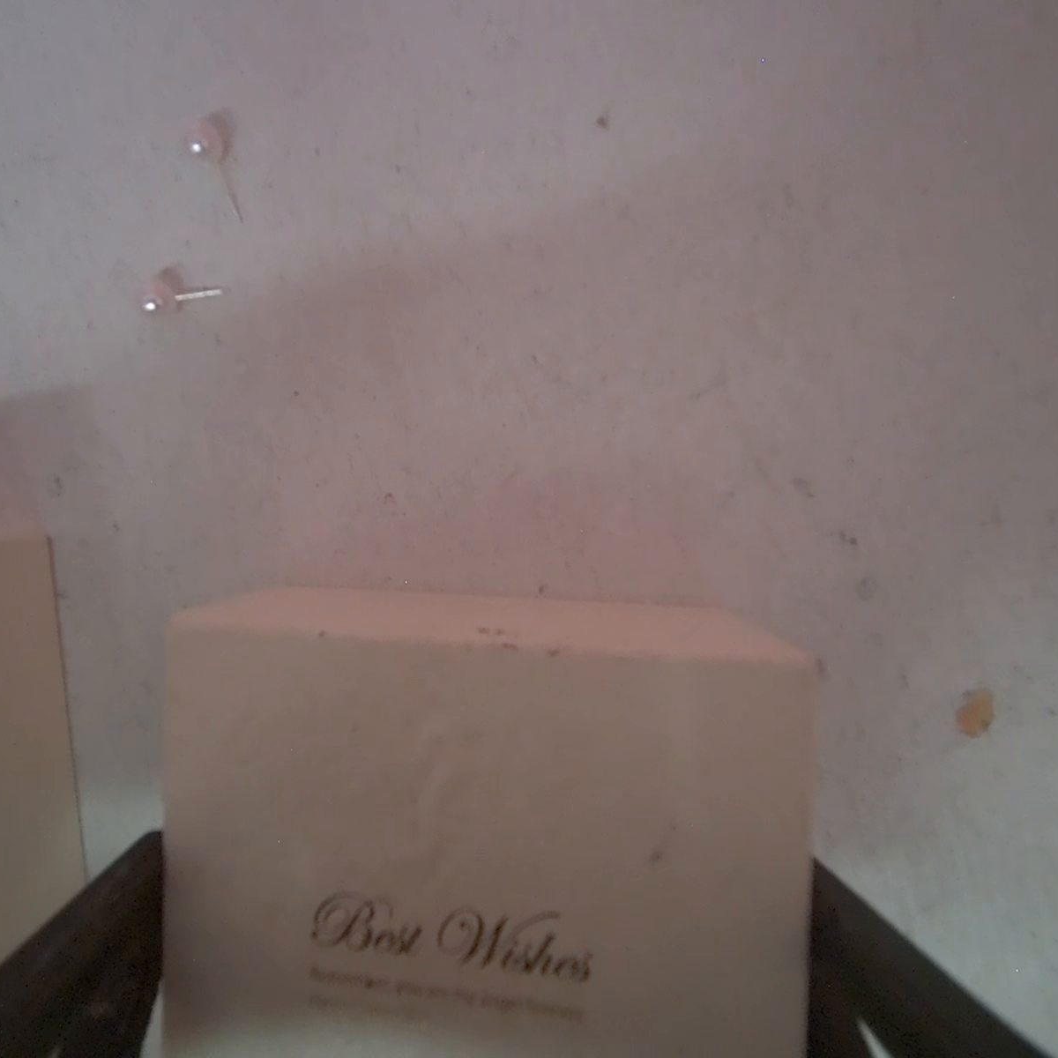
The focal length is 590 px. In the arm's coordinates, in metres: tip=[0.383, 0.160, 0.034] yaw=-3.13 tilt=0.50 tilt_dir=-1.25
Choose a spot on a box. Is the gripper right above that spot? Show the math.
Box: pixel (379, 905)
Going straight down, the gripper lands at: (464, 866)
Gap right in the image: about -0.009 m
Gap up in the image: about 0.004 m
Image right, in the arm's axes = (cos(yaw), sin(yaw)) = (cos(-3.13), sin(-3.13)) = (-1.000, -0.012)
Image up, in the arm's axes = (-sin(yaw), cos(yaw)) = (0.012, -1.000)
Move = gap right * image right + gap up * image up = -0.009 * (-1.000, -0.012) + 0.004 * (0.012, -1.000) = (0.009, -0.004) m
Target = tip + move = (0.383, 0.160) + (0.009, -0.004) = (0.392, 0.156) m
Distance to move = sqrt(0.009^2 + (-0.004)^2) = 0.010 m
Lined up (within 0.02 m)? 0.010 < 0.02, so yes
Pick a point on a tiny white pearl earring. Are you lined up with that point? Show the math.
Tiny white pearl earring: pixel (167, 292)
Going straight down, the gripper lands at: (464, 866)
Gap right in the image: about -0.067 m
Gap up in the image: about 0.097 m
Image right, in the arm's axes = (cos(yaw), sin(yaw)) = (cos(-3.13), sin(-3.13)) = (-1.000, -0.012)
Image up, in the arm's axes = (-sin(yaw), cos(yaw)) = (0.012, -1.000)
Move = gap right * image right + gap up * image up = -0.067 * (-1.000, -0.012) + 0.097 * (0.012, -1.000) = (0.068, -0.096) m
Target = tip + move = (0.383, 0.160) + (0.068, -0.096) = (0.451, 0.064) m
Distance to move = sqrt(0.068^2 + (-0.096)^2) = 0.118 m
Lined up (within 0.02 m)? 0.118 >= 0.02, so no
